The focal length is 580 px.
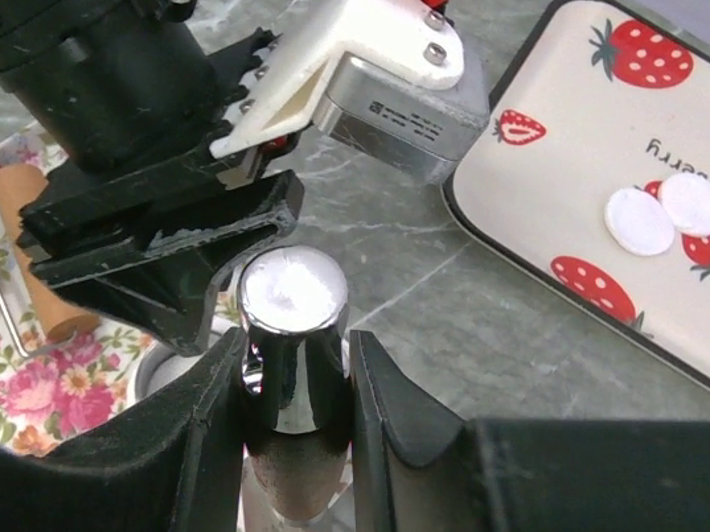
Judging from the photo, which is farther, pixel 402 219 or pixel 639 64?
pixel 639 64

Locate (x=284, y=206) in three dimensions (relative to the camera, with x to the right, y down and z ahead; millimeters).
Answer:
(-21, -17, 167)

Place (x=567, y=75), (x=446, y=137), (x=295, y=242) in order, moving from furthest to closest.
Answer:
(x=567, y=75) → (x=295, y=242) → (x=446, y=137)

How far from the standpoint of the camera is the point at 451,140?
0.488 ft

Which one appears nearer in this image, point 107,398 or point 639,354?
point 107,398

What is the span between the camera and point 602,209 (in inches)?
16.80

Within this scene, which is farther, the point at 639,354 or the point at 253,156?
the point at 639,354

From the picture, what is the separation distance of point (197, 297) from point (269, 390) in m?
0.115

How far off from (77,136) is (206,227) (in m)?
0.048

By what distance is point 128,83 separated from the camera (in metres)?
0.163

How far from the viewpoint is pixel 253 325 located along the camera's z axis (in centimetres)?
10.5

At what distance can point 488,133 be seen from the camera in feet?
1.410

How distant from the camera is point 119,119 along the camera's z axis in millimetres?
167

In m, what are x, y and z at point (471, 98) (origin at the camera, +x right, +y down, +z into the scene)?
(0.030, -0.043, 0.149)

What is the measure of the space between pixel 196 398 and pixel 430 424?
0.130 ft

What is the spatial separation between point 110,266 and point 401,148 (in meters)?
0.105

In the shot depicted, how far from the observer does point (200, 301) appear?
0.219 meters

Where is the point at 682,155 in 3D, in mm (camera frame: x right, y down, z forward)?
(256, -87, 460)

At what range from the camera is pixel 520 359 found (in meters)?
0.377

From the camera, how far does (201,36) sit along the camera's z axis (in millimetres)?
422

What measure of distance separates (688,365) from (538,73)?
0.243 metres

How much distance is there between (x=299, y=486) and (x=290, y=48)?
0.120 meters

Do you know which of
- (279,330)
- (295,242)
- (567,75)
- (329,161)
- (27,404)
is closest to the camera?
(279,330)
